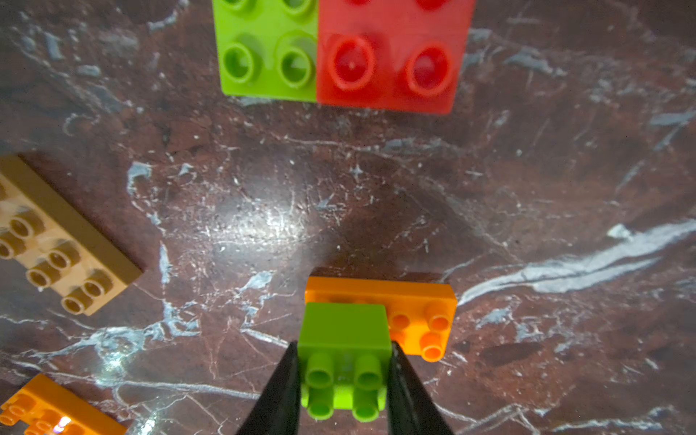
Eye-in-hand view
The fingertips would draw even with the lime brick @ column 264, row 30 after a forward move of 20 mm.
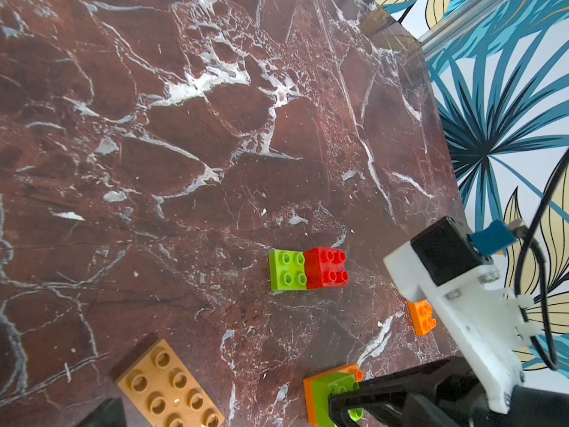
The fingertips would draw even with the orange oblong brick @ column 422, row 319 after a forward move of 221 mm.
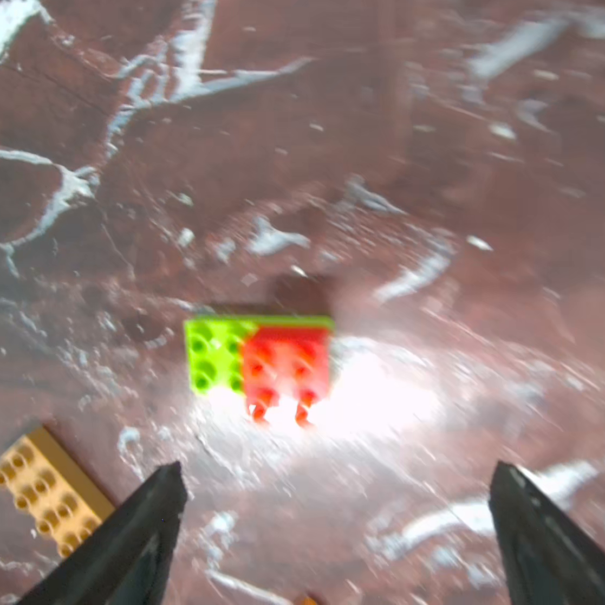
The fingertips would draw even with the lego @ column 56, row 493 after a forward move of 57 mm.
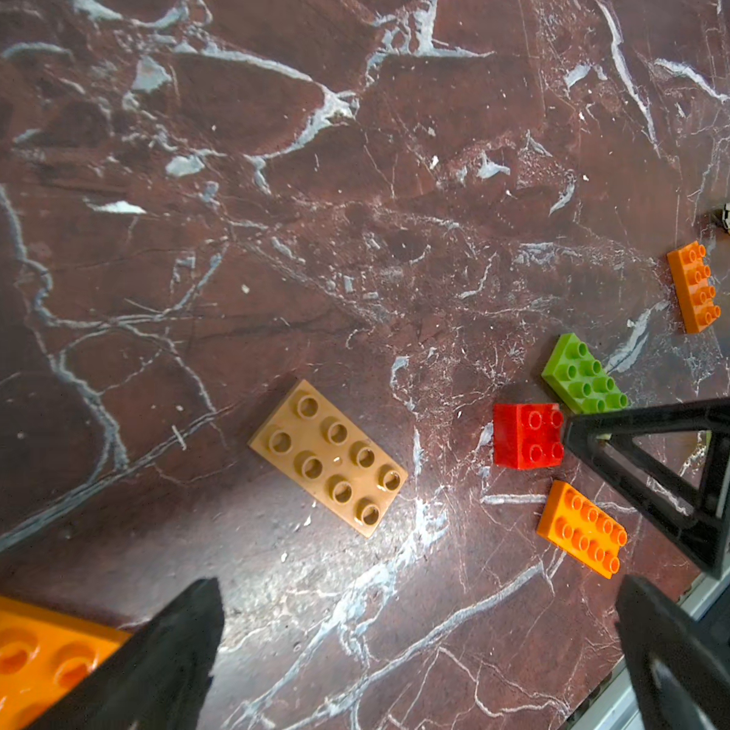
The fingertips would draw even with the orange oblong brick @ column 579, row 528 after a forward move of 113 mm.
